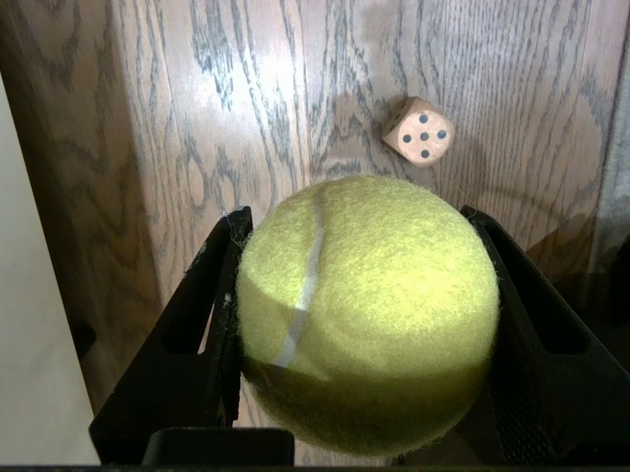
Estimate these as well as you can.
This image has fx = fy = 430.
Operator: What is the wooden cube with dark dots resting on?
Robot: It is resting on a brown surface with a visible wood grain.
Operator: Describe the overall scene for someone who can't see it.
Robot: A black gripper holds a fuzzy round ball close to the camera, above a surface with wood grain. A tan die lies beyond it, and a pale surface runs along the left side of the picture.
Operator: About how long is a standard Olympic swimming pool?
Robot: A standard Olympic swimming pool is 50 metres long.
Operator: What's the depth of the spot at pixel (x=8, y=143) in this frame (cm)? No need to be exact. Digits only.
Robot: 30
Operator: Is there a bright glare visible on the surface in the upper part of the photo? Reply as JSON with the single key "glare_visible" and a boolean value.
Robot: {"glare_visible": true}
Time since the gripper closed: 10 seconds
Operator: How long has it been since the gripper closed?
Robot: 10 seconds
